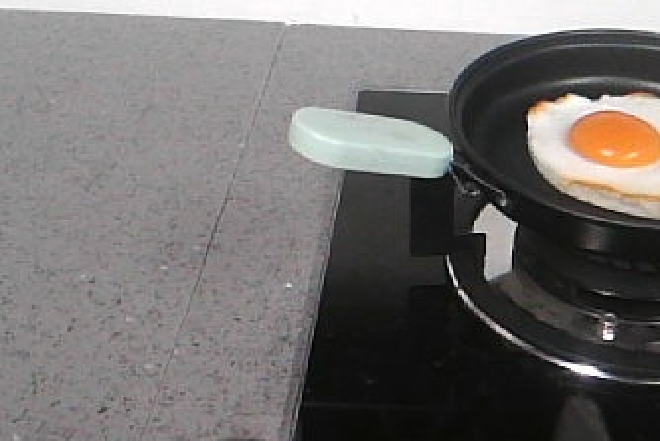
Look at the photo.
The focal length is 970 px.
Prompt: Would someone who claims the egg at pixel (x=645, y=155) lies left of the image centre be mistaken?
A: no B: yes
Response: B

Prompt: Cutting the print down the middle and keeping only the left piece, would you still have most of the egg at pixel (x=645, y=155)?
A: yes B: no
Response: B

